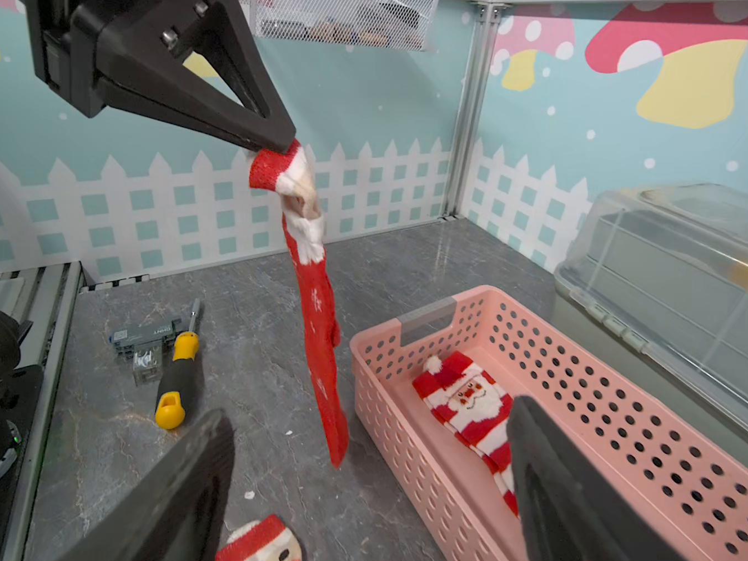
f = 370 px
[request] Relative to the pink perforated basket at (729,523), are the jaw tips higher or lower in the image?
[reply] In the image, the jaw tips appear higher than the pink perforated basket at (729,523).
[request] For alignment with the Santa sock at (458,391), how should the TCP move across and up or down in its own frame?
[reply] The in-plane displacement from the gripper axis to the Santa sock at (458,391) amounts to 101 millimetres to the right and 242 millimetres down.
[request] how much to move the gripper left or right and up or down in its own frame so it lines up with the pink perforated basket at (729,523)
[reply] Aligning the claw with the pink perforated basket at (729,523) in the gripper's frame takes 288 millimetres to the right and 240 millimetres down.
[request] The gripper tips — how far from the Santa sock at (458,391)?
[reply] Around 344 millimetres to the Santa sock at (458,391).
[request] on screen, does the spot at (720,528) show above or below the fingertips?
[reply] In the picture, the spot at (720,528) is below the fingertips.
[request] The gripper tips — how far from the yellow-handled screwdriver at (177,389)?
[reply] Around 335 millimetres to the yellow-handled screwdriver at (177,389).
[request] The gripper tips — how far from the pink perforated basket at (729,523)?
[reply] Around 389 millimetres to the pink perforated basket at (729,523).
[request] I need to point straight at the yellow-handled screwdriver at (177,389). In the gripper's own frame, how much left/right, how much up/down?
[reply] To line the gripper up with the yellow-handled screwdriver at (177,389) in its own frame, it should move 182 millimetres to the left and 205 millimetres down.
